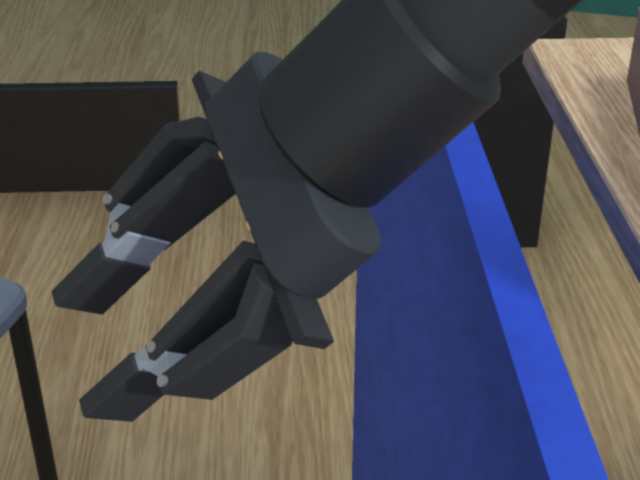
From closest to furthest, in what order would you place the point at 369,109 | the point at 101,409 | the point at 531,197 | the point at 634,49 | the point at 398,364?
the point at 369,109 < the point at 101,409 < the point at 398,364 < the point at 634,49 < the point at 531,197

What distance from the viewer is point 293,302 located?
356mm

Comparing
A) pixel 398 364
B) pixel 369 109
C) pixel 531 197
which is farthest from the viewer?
pixel 531 197

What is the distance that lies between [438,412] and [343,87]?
320 mm

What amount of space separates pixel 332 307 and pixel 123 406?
1.731 m

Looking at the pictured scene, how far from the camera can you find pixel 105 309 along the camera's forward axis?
45.5 cm

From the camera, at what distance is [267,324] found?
367 mm

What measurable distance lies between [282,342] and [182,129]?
0.311ft

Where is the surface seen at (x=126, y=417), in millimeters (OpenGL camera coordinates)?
(-80, -73, -425)

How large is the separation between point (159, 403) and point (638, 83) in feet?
3.927

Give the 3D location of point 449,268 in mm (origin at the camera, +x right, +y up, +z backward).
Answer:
(70, -15, -555)

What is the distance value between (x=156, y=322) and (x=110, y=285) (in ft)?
5.518

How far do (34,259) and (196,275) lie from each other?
0.372 m

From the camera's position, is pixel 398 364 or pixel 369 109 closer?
pixel 369 109

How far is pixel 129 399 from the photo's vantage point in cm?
41.3

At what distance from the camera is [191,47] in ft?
10.995

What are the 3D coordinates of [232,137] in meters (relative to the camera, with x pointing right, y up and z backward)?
(-0.032, 0.038, -0.379)

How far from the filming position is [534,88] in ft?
6.959

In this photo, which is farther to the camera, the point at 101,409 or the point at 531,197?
the point at 531,197

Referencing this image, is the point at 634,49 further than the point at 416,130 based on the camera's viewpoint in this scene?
Yes

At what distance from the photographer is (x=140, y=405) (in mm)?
420

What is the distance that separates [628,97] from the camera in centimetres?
98.6

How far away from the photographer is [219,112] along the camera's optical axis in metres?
0.387
